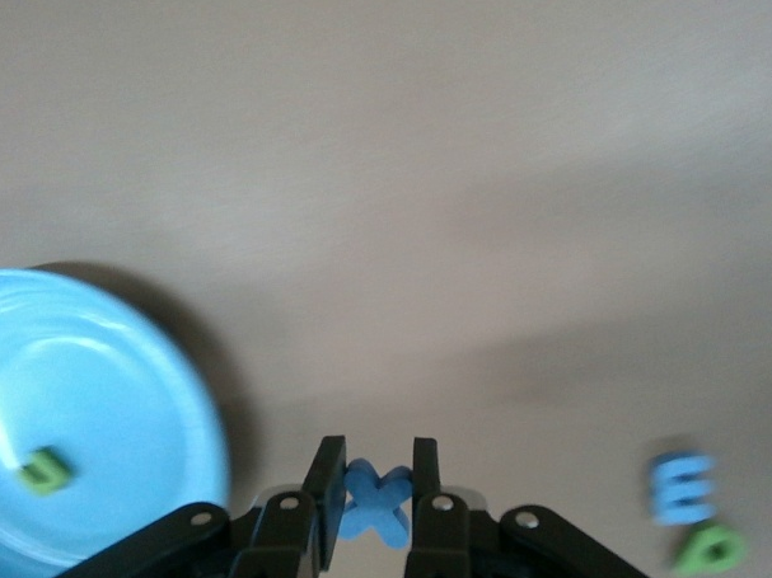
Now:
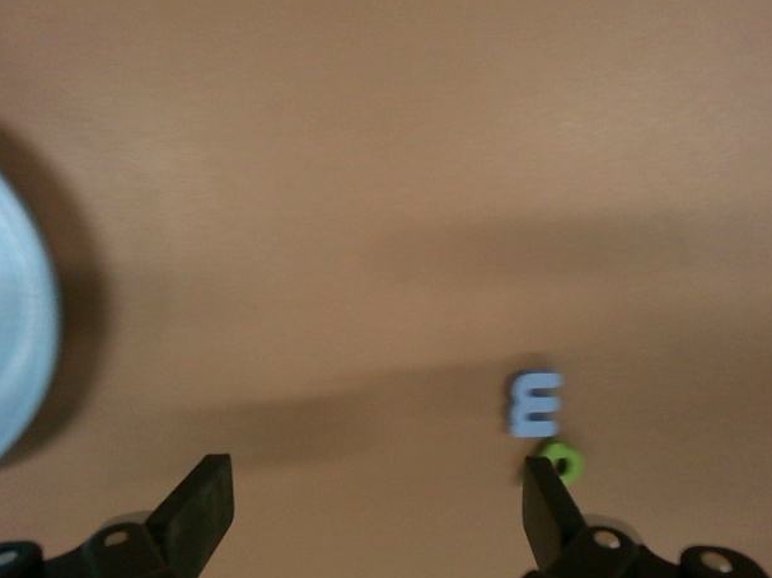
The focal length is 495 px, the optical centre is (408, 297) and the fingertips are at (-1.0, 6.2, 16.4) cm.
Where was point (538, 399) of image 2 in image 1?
[684, 486]
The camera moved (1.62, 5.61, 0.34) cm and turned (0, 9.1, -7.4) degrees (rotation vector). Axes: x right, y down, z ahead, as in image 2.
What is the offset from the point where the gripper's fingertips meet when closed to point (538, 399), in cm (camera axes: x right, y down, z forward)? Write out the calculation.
Same point in image 1: (684, 486)
Lens distortion: small
Without the rotation = (684, 486) rotated by (0, -9.1, 7.4) degrees = (565, 500)
Parallax in y = 500 − 399 = 101 px
Pixels from centre = 500 − 297 = 203 px
Depth = (focal length × move down − pixels from centre × move ahead) ÷ parallax = (495 × 5.61 − 203 × 0.34) ÷ 101 = (2776.95 − 69.02) ÷ 101 = 2707.93 ÷ 101 = 26.8 cm
Right of the camera = (x − centre x) × depth ÷ focal length = (538 − 408) × 26.8 ÷ 495 = 7.0 cm
Down from the camera = (y − centre y) × depth ÷ focal length = (399 − 297) × 26.8 ÷ 495 = 5.5 cm
Offset = (right, down, depth) − fingertips = (7.0, 5.5, 26.8) − (-1.0, 6.2, 16.4) = (8.0, -0.7, 10.4) cm
Between the fingers? no
